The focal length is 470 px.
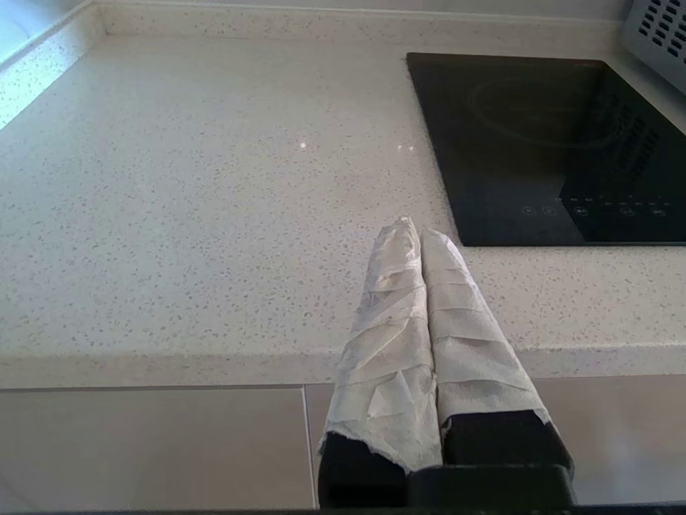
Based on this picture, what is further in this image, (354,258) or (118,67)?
(118,67)

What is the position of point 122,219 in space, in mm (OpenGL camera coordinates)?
(-191, 33, -413)

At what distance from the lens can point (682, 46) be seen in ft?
1.925

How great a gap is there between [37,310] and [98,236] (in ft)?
0.265

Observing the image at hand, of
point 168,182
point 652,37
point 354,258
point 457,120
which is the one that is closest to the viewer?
point 354,258

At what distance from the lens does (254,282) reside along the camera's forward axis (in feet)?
1.170

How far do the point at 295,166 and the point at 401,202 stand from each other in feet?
0.391

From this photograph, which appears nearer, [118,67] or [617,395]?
[617,395]

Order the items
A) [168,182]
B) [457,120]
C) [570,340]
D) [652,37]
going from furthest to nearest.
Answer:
[652,37] → [457,120] → [168,182] → [570,340]

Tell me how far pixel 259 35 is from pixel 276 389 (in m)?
0.618

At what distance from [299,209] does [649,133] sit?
43.6 centimetres

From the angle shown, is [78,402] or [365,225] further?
[365,225]

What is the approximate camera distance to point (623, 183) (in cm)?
45.5

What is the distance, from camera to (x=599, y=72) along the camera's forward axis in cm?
66.7

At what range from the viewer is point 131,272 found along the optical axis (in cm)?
36.5

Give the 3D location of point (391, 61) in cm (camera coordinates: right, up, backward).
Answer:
(7.2, 29.1, -68.8)

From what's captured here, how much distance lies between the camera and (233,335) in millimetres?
321

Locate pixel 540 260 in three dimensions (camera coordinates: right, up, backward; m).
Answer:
(0.165, -0.002, -0.376)

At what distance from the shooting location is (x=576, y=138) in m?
0.520

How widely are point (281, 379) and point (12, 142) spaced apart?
412 millimetres

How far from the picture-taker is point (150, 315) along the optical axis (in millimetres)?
334

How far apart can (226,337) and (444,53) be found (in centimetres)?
58.3

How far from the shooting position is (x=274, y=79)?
2.079 ft
